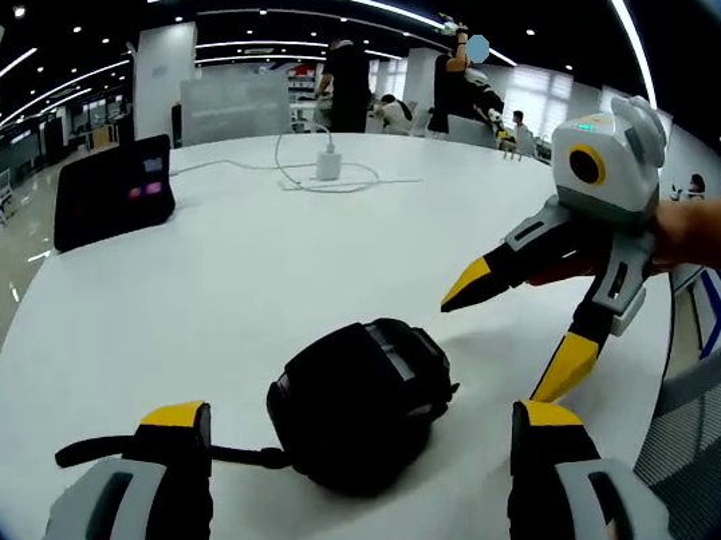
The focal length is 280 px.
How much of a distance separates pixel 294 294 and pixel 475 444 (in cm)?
19.4

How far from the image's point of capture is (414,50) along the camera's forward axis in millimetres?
4975

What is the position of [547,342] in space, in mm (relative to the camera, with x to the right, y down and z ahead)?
(182, 70, 228)

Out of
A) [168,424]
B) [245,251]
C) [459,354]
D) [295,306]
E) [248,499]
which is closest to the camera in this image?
[168,424]

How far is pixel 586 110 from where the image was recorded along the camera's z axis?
3.42 metres

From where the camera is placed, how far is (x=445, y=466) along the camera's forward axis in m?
0.14

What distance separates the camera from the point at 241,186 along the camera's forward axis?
1.540ft

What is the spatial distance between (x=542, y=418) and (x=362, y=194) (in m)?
0.44

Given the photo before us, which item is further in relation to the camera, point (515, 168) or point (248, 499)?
point (515, 168)

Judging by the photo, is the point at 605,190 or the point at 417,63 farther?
the point at 417,63

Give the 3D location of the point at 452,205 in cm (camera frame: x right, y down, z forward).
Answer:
(16.6, -11.7, 48.9)

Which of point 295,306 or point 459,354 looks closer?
point 459,354

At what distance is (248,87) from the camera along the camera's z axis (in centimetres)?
86.8

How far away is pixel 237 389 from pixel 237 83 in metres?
1.10

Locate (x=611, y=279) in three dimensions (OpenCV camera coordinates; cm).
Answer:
(14.3, 0.4, 11.5)

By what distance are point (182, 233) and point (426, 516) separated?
394mm

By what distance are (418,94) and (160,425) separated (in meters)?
6.66

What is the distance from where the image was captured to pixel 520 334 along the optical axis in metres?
0.24

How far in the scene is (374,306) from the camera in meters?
0.25

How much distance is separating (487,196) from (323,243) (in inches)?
16.94

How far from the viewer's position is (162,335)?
0.632 ft

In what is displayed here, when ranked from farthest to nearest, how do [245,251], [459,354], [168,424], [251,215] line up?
[251,215] > [245,251] > [459,354] > [168,424]

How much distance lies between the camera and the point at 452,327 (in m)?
0.24
